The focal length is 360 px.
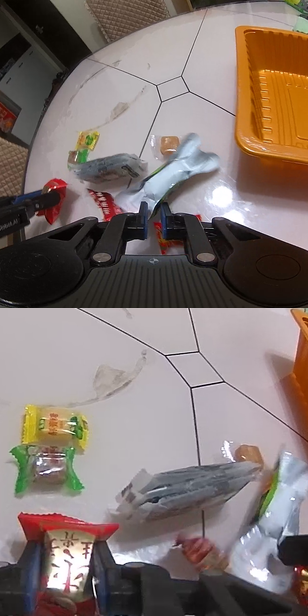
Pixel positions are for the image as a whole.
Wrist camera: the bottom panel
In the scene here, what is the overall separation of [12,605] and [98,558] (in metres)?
0.042

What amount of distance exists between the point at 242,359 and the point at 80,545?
30.9cm

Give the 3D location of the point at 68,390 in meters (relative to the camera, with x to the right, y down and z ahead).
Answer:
(-0.065, -0.056, 0.269)

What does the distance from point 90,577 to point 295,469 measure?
0.199 meters

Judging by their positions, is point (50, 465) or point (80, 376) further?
point (80, 376)

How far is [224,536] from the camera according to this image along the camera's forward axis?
24.0cm

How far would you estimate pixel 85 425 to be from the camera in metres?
0.248

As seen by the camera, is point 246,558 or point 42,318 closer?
point 246,558

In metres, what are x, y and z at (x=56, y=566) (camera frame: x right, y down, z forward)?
(-0.035, 0.039, 0.127)

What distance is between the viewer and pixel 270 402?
346 millimetres

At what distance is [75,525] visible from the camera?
0.482 feet

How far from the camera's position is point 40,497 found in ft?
0.695

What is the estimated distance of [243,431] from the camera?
0.307 metres

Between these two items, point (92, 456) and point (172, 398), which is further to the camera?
point (172, 398)

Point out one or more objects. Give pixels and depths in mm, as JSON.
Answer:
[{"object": "green-ended candy", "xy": [47, 470], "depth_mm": 208}]

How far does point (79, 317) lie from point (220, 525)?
0.776 feet

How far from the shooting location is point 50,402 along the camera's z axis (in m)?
0.256

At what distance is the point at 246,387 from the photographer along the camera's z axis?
34.7 centimetres
